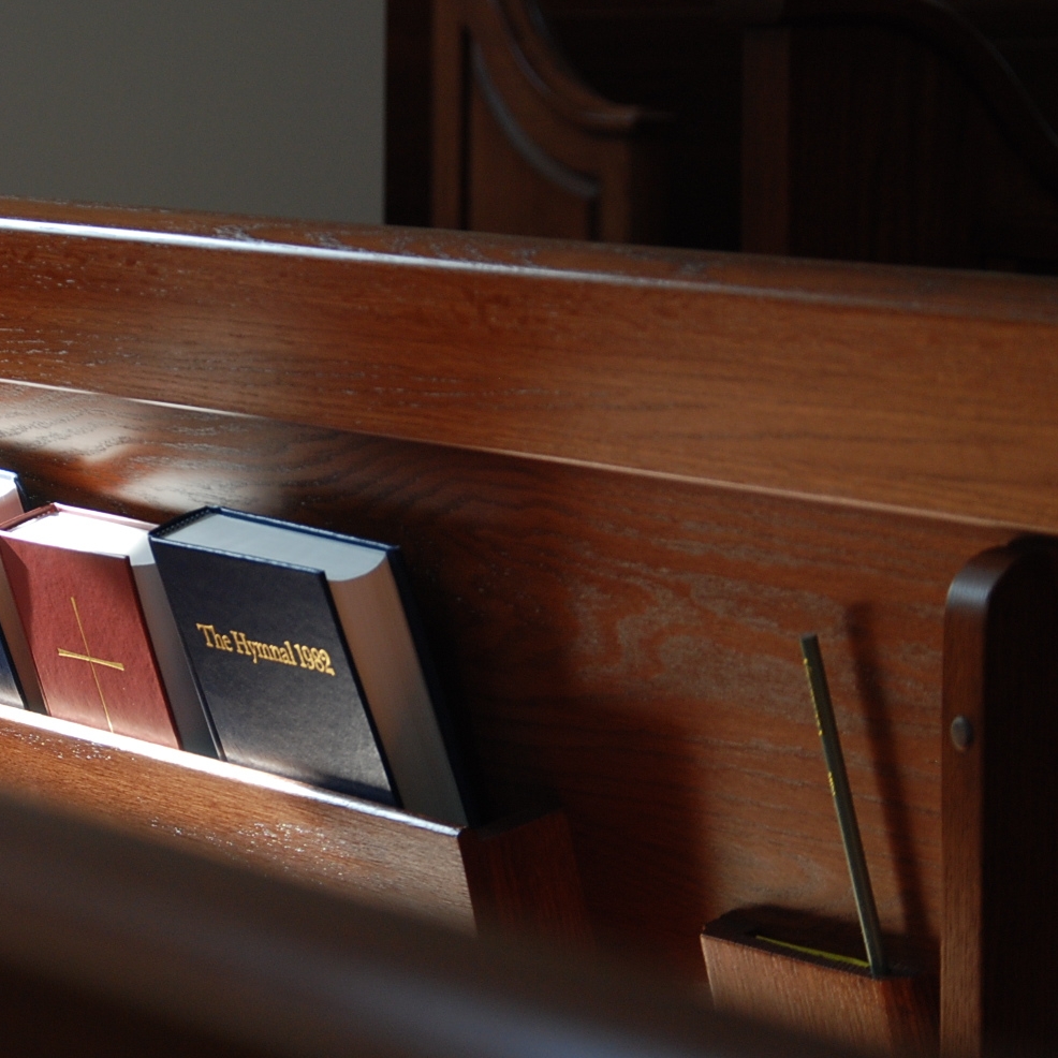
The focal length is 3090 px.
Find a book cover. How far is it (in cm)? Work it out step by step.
Pixel: (312, 658)
Endpoints: (184, 520), (466, 824)
Size in the image = sqrt((466 - 184)^2 + (824 - 520)^2) = 415 px
Real size ≈ 22.0 cm
Depth = focal length * real size / size in the image = 3090 * 22.0 / 415 = 163.8 cm
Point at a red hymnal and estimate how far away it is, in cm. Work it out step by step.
Pixel: (86, 618)
Endpoints: (46, 508), (138, 738)
Size in the image = sqrt((138 - 46)^2 + (738 - 508)^2) = 248 px
Real size ≈ 14.0 cm
Depth = focal length * real size / size in the image = 3090 * 14.0 / 248 = 174.4 cm
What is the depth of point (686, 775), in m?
1.57
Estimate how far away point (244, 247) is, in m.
1.63
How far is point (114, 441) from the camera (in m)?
1.76
